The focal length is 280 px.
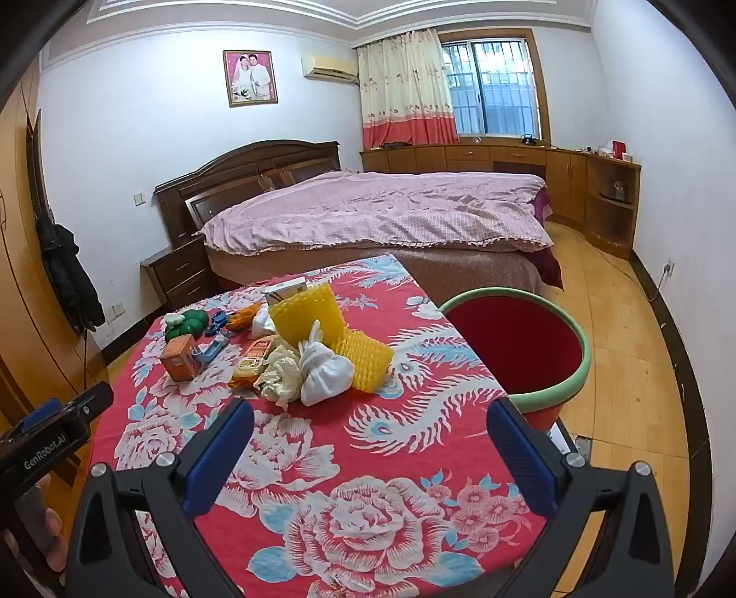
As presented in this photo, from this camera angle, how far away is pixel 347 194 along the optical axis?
5.866 feet

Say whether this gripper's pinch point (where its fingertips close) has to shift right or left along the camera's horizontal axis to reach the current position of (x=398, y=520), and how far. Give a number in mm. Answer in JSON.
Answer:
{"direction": "right", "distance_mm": 20}

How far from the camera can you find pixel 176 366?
318mm

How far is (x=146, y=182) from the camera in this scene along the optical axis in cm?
138.9

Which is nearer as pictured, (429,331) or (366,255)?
(429,331)

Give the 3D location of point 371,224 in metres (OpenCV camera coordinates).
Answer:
(0.011, -0.355, 1.016)

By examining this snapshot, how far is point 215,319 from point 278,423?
0.923ft

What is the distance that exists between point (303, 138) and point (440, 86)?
1.76m

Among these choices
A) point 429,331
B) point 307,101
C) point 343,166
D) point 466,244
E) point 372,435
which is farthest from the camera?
point 343,166

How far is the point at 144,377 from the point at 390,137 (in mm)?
3642

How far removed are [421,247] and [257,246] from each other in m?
0.87

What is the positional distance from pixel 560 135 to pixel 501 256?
2881 millimetres

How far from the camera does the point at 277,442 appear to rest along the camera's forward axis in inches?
9.43

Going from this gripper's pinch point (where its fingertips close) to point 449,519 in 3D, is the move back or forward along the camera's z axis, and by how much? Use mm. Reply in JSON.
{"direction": "forward", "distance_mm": 28}

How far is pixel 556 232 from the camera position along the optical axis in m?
2.10

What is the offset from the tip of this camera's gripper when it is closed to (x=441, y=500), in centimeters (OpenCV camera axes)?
(5.2, 9.6, 4.3)

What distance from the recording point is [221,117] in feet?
5.54

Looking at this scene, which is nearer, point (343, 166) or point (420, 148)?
point (420, 148)

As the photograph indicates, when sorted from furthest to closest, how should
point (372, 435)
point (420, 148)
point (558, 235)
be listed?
point (420, 148)
point (558, 235)
point (372, 435)

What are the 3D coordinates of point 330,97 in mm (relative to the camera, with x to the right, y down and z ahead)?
(-451, -2630, 2562)

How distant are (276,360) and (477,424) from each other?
0.21m

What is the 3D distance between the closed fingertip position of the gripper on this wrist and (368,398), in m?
0.15

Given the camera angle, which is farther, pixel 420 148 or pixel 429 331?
pixel 420 148

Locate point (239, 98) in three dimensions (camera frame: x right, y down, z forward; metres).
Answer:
(-1.156, -1.977, 1.735)

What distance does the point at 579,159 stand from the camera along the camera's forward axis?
1.74 metres

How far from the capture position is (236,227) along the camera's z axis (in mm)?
1548

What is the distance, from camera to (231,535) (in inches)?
6.23
